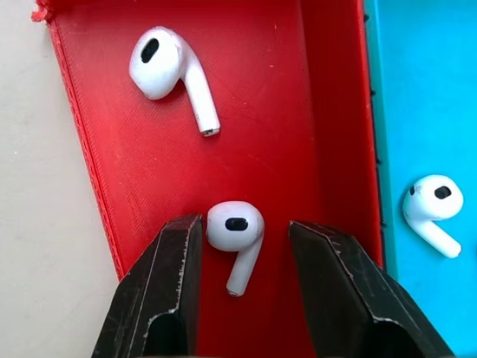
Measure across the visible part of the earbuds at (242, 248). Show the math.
True span ≈ 1.4 cm
Edges: (215, 248), (260, 248)
Apparent span = 260 - 215 = 45 px
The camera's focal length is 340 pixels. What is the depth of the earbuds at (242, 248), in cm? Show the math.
Depth = focal length · true span / apparent span = 340 · 1.4 / 45 = 10.6 cm
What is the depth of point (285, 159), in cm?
10.8
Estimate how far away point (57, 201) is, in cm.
10.4
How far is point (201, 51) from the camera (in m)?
0.10
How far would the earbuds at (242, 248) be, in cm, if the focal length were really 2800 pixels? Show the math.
Depth = focal length · true span / apparent span = 2800 · 1.4 / 45 = 87.1 cm
